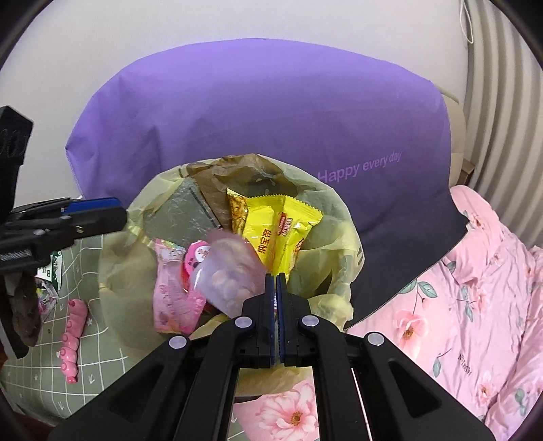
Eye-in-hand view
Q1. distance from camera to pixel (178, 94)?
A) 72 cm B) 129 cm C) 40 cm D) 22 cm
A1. D

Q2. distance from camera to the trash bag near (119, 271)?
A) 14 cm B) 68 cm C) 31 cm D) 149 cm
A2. A

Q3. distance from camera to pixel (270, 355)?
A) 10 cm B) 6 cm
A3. B

